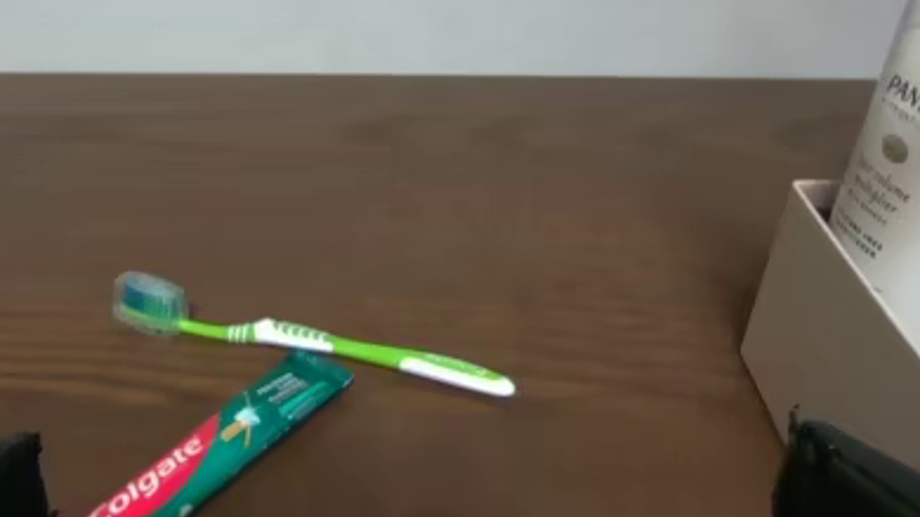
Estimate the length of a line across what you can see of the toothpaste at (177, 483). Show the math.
True span ≈ 2.1 cm
Edges: (158, 460), (195, 506)
Span in the image = √((195 − 158)² + (506 − 460)²) = 59 px
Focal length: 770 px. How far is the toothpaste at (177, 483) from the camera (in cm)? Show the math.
Depth = focal length × true span / span in the image = 770 × 2.1 / 59 = 27.4 cm
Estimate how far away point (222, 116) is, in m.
0.560
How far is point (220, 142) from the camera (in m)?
0.528
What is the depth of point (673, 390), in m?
0.332
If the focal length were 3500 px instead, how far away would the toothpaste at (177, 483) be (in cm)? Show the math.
Depth = focal length × true span / span in the image = 3500 × 2.1 / 59 = 124.6 cm
